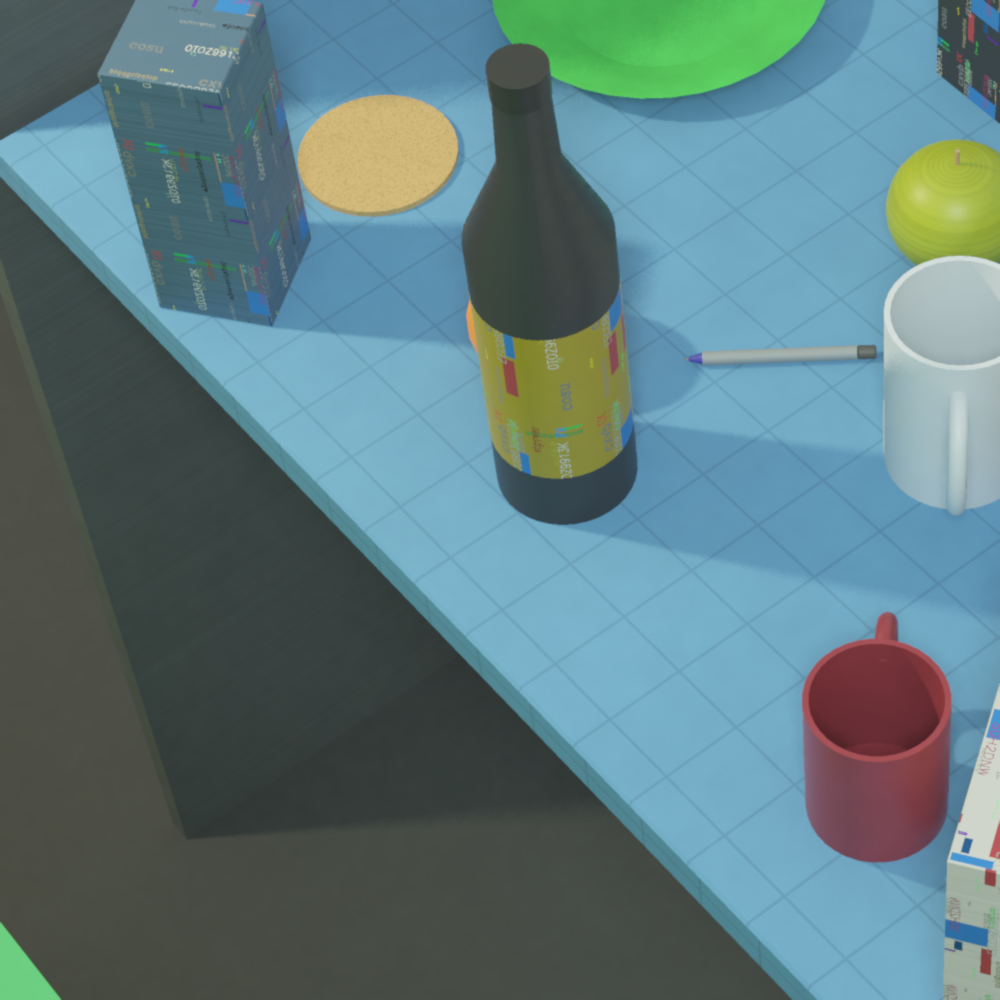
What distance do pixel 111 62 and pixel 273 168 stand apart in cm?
12.2

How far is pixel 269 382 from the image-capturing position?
178.0 centimetres

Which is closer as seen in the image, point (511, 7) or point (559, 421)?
point (559, 421)

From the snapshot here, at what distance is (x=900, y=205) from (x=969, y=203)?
39 millimetres

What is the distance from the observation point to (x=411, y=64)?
1.923 m

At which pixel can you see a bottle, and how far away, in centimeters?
(547,311), 156.5 centimeters

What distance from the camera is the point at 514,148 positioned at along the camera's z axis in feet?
4.952

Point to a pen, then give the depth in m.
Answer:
(784, 355), 1.749 m

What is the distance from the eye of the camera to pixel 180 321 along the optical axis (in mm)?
1814

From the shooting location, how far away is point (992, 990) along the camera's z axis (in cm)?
138.1

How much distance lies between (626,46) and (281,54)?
20.9cm

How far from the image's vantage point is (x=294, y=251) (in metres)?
1.818

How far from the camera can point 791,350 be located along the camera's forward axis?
174.9 cm

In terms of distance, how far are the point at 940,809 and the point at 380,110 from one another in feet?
1.926

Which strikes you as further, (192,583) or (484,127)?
(192,583)

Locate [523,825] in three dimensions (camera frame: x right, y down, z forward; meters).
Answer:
(0.018, 0.256, 2.524)

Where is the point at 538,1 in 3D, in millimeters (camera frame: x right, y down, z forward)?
(23, -300, 1931)

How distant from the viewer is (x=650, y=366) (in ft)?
5.779

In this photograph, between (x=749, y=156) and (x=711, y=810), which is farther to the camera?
(x=749, y=156)
